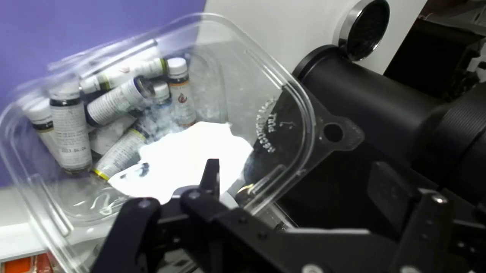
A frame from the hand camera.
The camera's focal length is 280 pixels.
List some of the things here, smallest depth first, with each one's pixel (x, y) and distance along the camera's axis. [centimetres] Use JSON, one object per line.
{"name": "small glass bottle", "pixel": [67, 107], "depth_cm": 22.7}
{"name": "small glass bottle", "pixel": [38, 110], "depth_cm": 23.0}
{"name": "small glass bottle", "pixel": [109, 79], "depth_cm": 24.6}
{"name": "small glass bottle", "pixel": [105, 109], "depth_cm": 24.8}
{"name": "small glass bottle", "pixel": [123, 154], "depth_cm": 27.9}
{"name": "small glass bottle", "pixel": [180, 87], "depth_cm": 29.1}
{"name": "black cylinder", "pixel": [398, 120], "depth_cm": 32.5}
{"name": "round black metal cap", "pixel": [362, 30], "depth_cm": 41.0}

